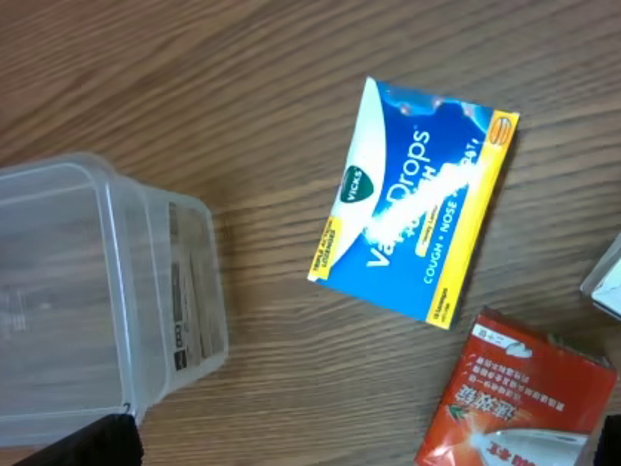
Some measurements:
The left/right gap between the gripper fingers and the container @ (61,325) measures 22 cm left.
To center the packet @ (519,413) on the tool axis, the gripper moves 8 cm right and 9 cm down.
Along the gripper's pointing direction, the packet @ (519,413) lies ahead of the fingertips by 11 cm.
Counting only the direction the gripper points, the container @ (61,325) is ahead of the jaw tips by 23 cm.
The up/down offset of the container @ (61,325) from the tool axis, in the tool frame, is 11 cm down.
